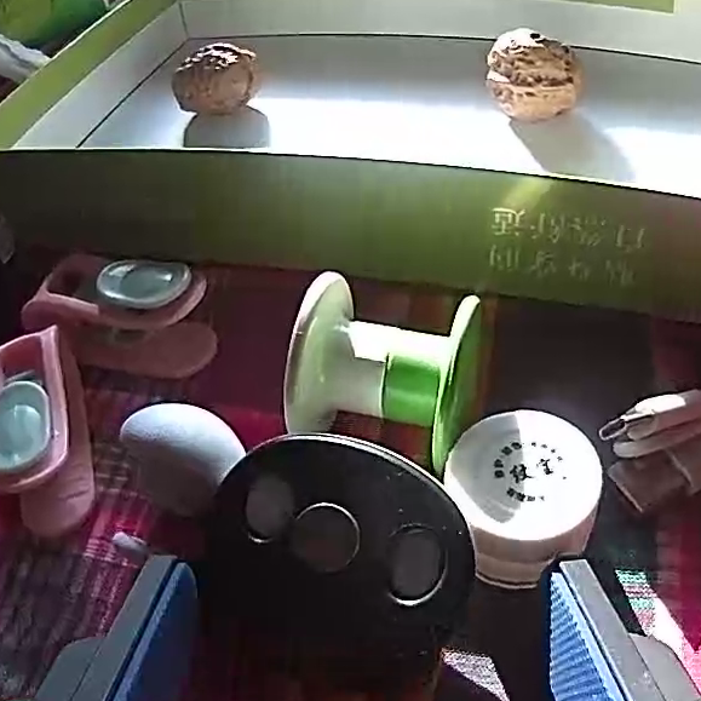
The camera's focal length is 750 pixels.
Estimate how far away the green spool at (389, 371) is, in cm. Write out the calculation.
Real span ≈ 2.9 cm
Edges: (288, 354), (457, 383)
Span in pixels = √((457 − 288)² + (383 − 354)²) = 171 px
Depth = focal length × real span ÷ span in pixels = 750 × 2.9 ÷ 171 = 12.7 cm
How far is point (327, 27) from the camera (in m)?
0.272
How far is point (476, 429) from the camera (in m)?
0.127
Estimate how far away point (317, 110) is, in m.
0.236
